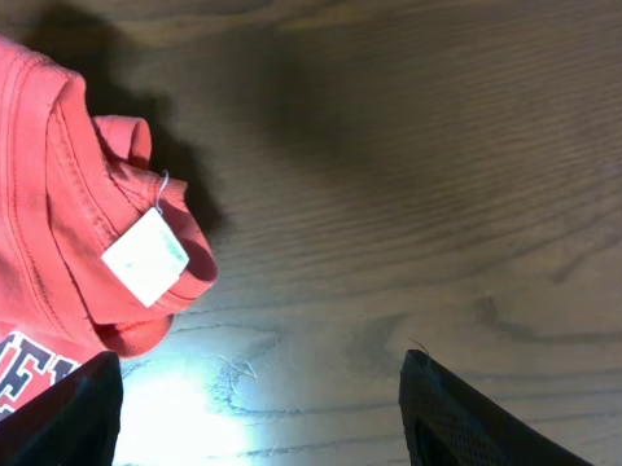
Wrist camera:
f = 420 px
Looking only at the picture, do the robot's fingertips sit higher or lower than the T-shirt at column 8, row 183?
Lower.
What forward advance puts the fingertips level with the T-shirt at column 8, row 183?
10.5 centimetres.
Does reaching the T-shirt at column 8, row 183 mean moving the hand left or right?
Left.
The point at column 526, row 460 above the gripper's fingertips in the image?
No.
